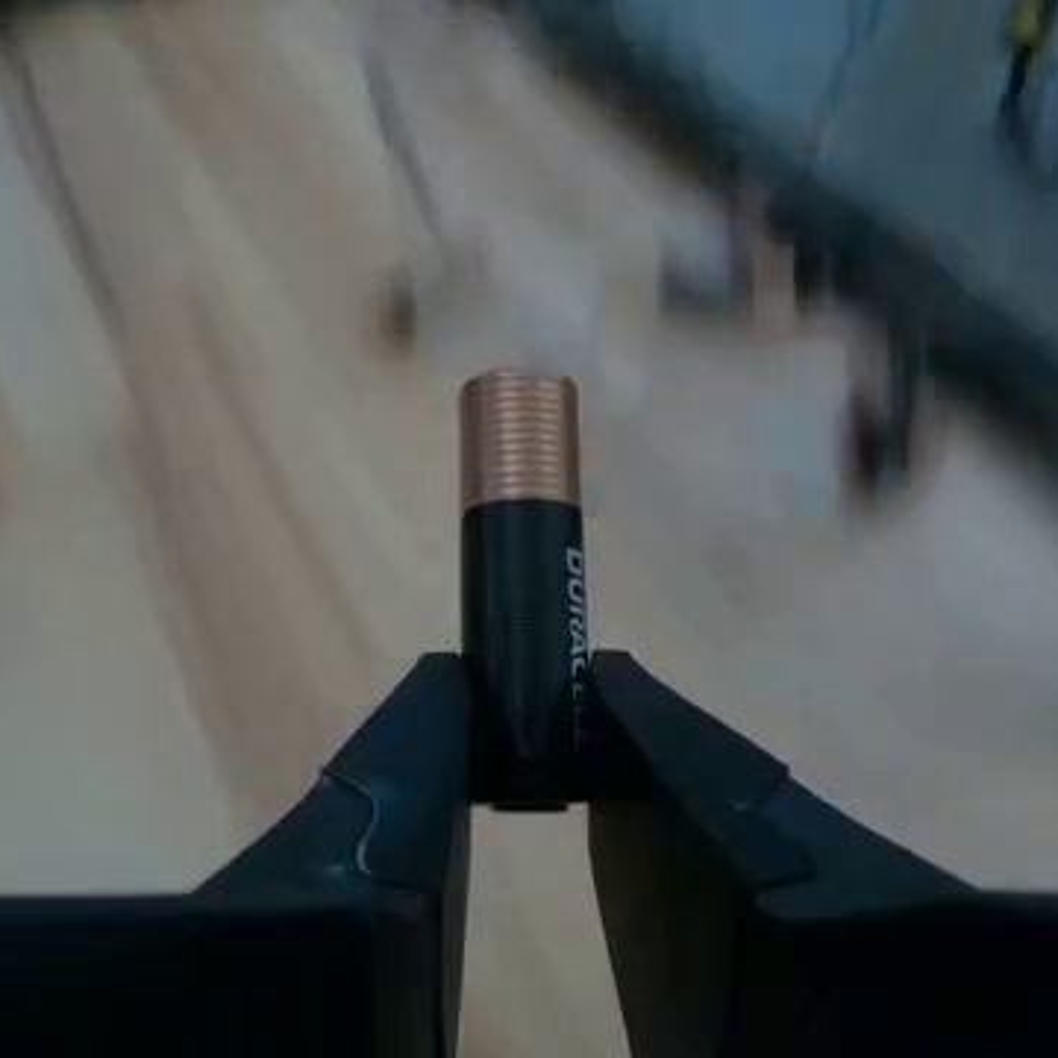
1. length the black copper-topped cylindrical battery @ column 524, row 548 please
4.8 cm
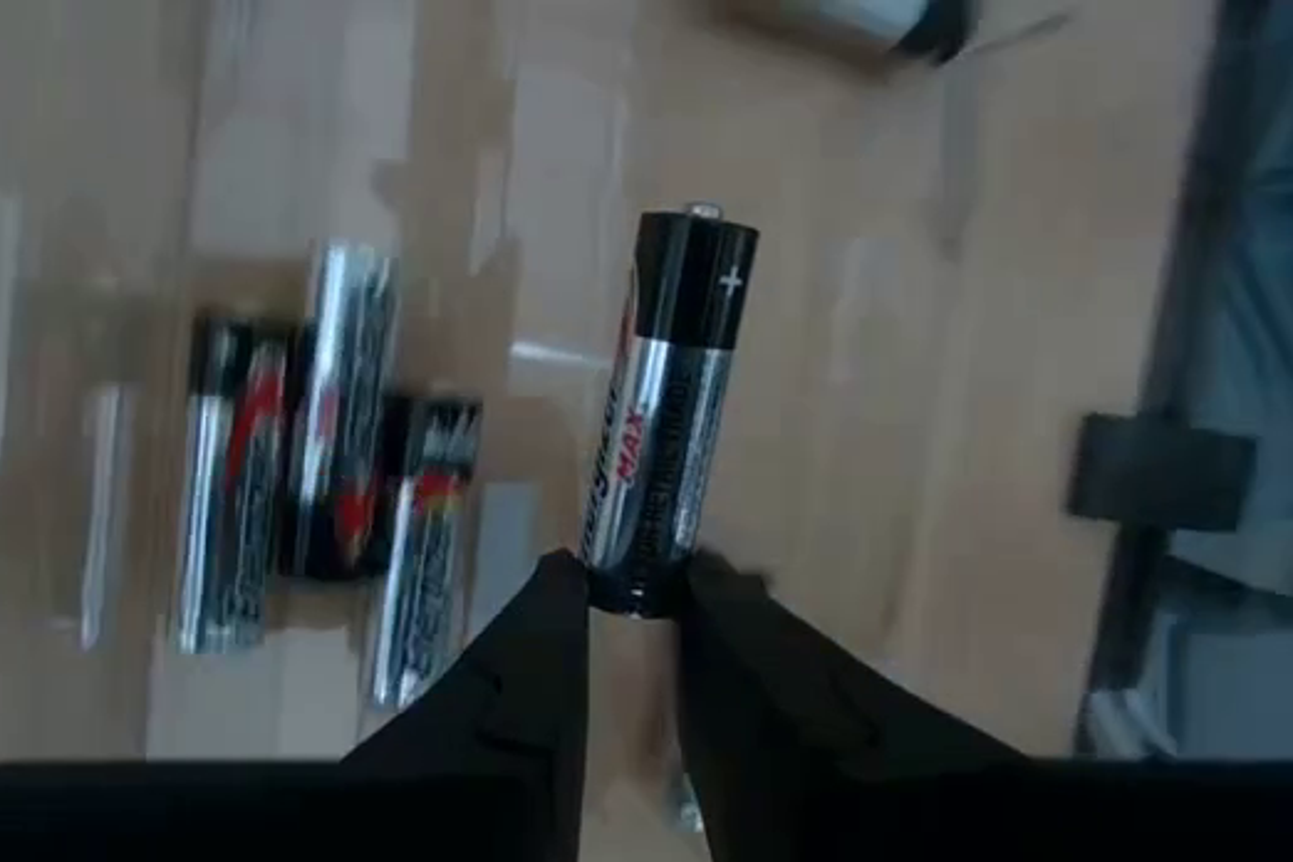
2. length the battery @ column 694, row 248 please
4.9 cm
